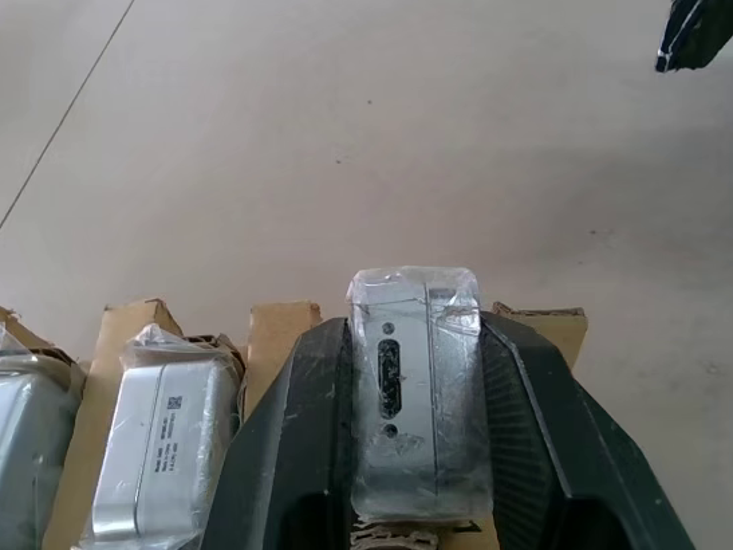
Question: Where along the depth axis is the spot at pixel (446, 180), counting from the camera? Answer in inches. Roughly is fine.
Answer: 9 in

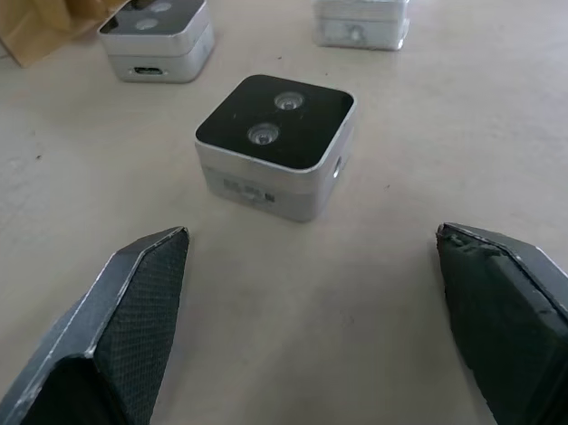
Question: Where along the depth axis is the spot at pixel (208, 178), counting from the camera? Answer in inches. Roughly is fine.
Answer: 5 in

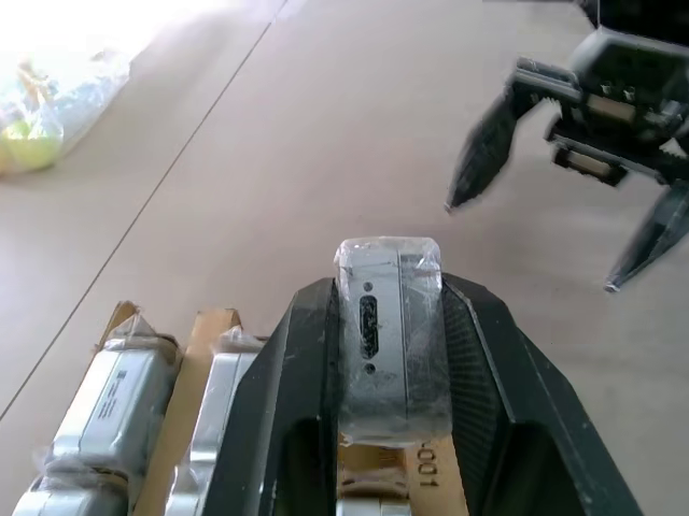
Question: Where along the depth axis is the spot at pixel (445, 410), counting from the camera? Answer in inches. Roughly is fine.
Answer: 3 in

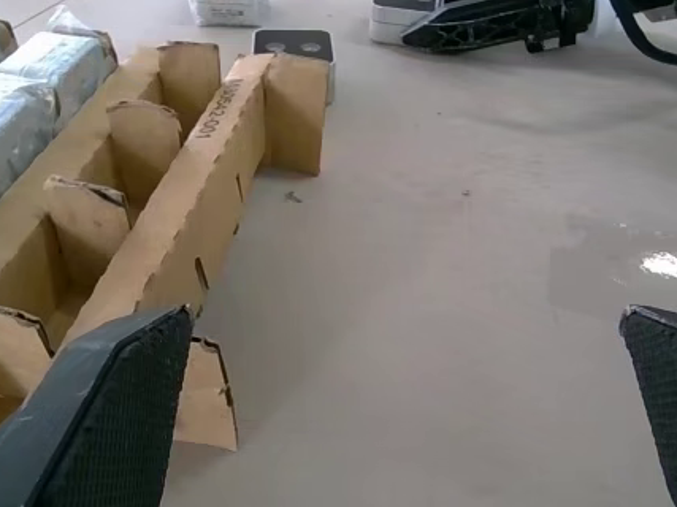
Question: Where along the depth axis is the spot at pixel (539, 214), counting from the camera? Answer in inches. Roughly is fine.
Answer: 10 in

